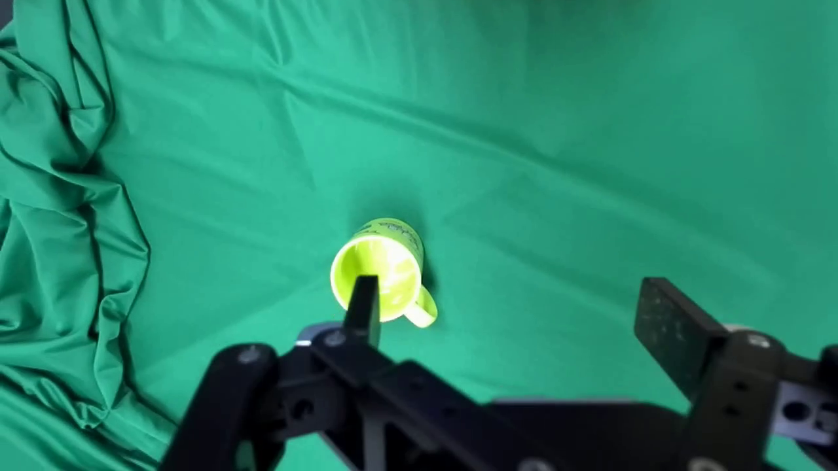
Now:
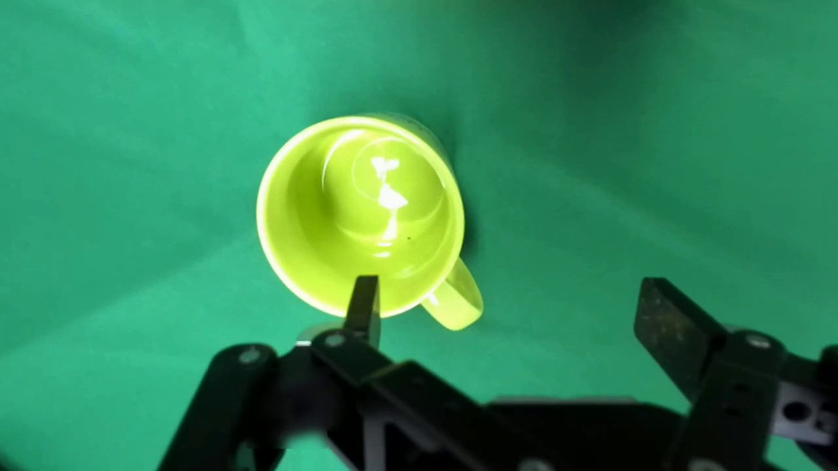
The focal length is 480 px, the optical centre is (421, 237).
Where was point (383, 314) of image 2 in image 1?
[382, 319]
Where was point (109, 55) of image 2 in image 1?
[247, 193]
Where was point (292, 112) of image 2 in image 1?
[339, 218]
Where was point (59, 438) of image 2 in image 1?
hidden
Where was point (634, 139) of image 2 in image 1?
[515, 227]
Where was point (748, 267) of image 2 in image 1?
[585, 292]
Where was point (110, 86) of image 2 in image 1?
[246, 208]
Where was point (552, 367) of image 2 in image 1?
[484, 351]
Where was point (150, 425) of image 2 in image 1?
hidden
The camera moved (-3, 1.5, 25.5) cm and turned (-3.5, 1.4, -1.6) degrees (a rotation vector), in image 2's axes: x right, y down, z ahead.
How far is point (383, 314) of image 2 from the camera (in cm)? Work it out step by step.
In image 1: (382, 319)
Lens distortion: small
Corrected for the turn = (382, 319) rotated by (3.5, -1.4, 1.6) degrees = (369, 288)
Shift in y = 288 - 314 = -26 px
Pixels from centre = 288 - 237 = 51 px
Depth = (focal length * move down - pixels from centre * move ahead) / shift = (480 * 1.5 - 51 * 25.5) / (-26) = (720 - 1300.5) / (-26) = -580.5 / (-26) = 22.3 cm
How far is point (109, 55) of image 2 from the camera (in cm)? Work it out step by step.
In image 1: (247, 193)
Lens distortion: small
Corrected for the turn = (247, 193) rotated by (3.5, -1.4, 1.6) degrees = (234, 158)
Shift in x = 234 - 109 = 125 px
Pixels from centre = 234 - 421 = -187 px
Depth = (focal length * move right - pixels from centre * move ahead) / shift = (480 * (-3) - (-187) * 25.5) / 125 = (-1440 - (-4768.5)) / 125 = 3328.5 / 125 = 26.6 cm
